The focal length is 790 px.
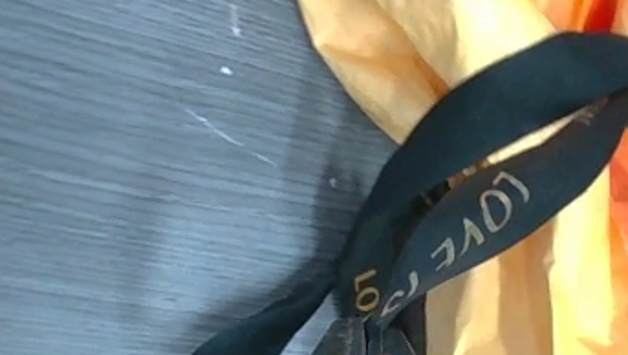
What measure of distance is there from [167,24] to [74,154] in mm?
54

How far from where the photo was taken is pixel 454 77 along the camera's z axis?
0.811ft

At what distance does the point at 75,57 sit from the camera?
266mm

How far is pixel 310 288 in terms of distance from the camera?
291 mm

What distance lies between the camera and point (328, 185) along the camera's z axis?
0.975 ft

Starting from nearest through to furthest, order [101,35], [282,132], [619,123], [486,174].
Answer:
[486,174]
[619,123]
[101,35]
[282,132]

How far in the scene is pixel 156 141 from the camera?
0.903 ft

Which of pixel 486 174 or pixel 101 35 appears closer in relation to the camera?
pixel 486 174

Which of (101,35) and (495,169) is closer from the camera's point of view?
(495,169)

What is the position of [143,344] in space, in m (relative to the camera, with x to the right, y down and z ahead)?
(-0.058, 0.058, 0.274)

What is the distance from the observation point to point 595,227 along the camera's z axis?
25.0cm

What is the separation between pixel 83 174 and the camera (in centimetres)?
26.7

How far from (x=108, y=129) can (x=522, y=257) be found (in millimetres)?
144

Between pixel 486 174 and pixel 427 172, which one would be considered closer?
pixel 486 174

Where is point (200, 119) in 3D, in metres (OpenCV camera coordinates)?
(-0.039, -0.020, 0.280)

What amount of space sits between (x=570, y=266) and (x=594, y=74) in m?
0.062

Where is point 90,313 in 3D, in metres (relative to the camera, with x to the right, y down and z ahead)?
(-0.074, 0.046, 0.268)

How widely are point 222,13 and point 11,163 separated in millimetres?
86

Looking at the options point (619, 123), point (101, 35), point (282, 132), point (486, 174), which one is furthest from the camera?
point (282, 132)

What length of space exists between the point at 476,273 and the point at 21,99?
157 mm

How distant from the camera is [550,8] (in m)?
0.269

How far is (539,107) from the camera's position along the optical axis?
0.239 meters

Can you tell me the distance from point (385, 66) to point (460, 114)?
0.049 meters
